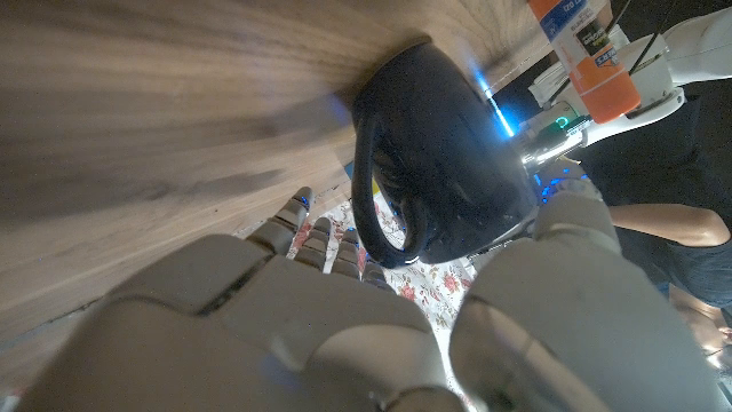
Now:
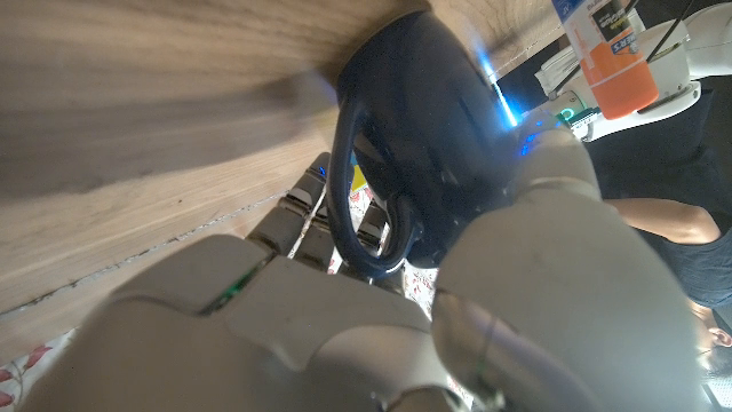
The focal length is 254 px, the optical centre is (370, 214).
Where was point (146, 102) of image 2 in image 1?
[216, 122]
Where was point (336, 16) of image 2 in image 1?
[360, 49]
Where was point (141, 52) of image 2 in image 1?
[223, 84]
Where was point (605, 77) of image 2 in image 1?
[592, 86]
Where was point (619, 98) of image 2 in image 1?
[606, 105]
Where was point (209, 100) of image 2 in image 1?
[258, 119]
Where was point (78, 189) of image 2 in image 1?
[150, 195]
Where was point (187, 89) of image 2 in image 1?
[244, 111]
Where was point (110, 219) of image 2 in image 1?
[163, 225]
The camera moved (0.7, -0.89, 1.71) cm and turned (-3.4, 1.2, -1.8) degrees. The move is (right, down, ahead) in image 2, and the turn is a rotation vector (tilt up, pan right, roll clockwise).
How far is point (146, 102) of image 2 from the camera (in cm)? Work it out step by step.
In image 1: (216, 122)
Lens distortion: small, but non-square pixels can throw off triangulation
Depth ≈ 7.4 cm
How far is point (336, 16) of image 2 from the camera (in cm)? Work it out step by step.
In image 1: (360, 49)
Lens distortion: small, but non-square pixels can throw off triangulation
Depth ≈ 8.7 cm
